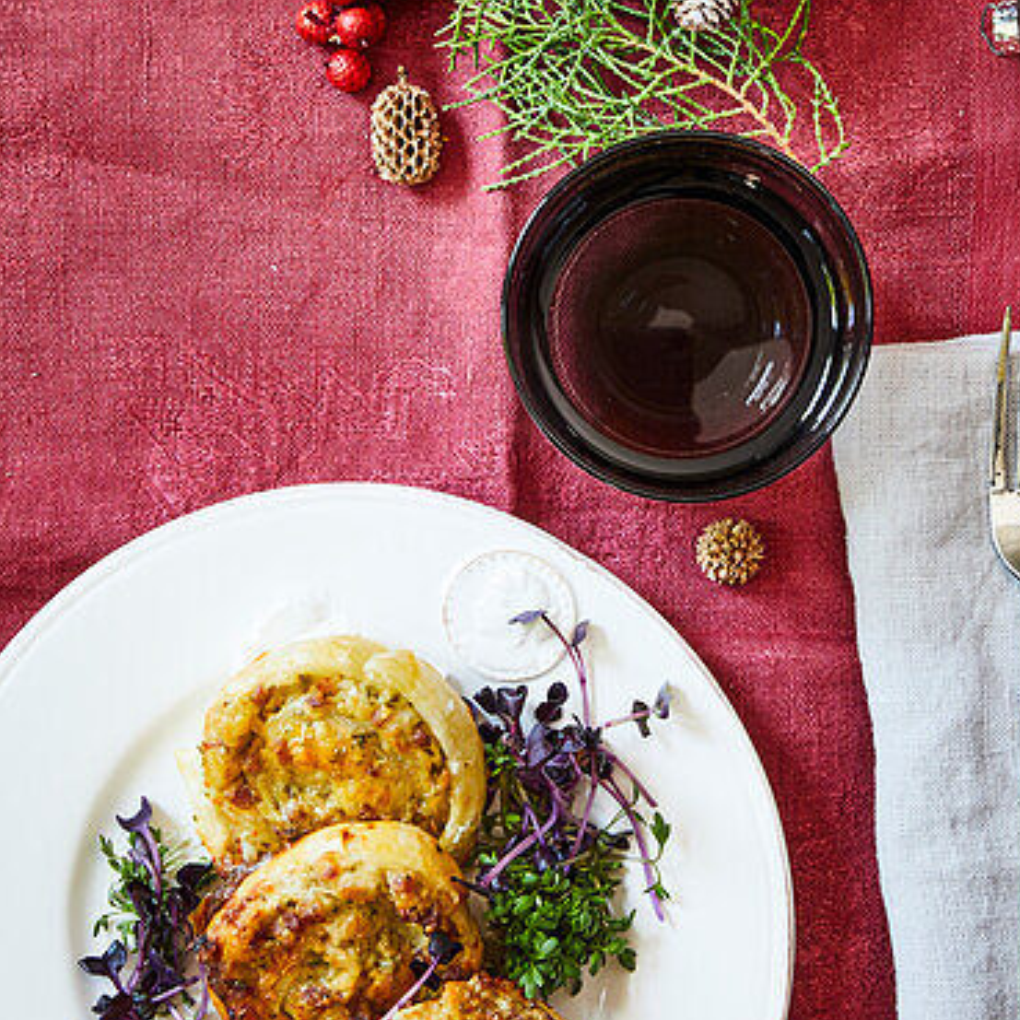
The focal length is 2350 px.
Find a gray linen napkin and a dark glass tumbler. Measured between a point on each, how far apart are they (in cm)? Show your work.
Gray linen napkin: pixel (985, 836), depth: about 57.8 cm
Dark glass tumbler: pixel (689, 316), depth: about 54.4 cm
Difference across the image: about 14.8 cm
Depth difference = 57.8 - 54.4 = 3.4 cm
Total distance = sqrt(difference across the image^2 + depth difference^2) = sqrt(14.8^2 + 3.4^2) = 15.2 cm
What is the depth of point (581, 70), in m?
0.591
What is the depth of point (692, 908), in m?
0.559
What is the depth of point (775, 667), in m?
0.590
